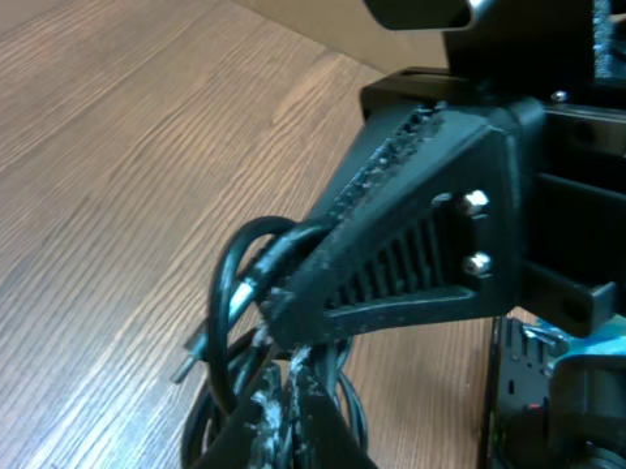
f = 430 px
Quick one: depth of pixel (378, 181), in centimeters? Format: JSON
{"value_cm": 11.5}
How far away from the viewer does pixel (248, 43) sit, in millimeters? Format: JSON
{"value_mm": 703}
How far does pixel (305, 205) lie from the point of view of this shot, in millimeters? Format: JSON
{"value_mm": 539}
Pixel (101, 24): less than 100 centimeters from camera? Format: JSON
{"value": true}
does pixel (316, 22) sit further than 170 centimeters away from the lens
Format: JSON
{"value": false}
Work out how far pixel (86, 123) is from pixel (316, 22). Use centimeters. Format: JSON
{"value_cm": 43.6}
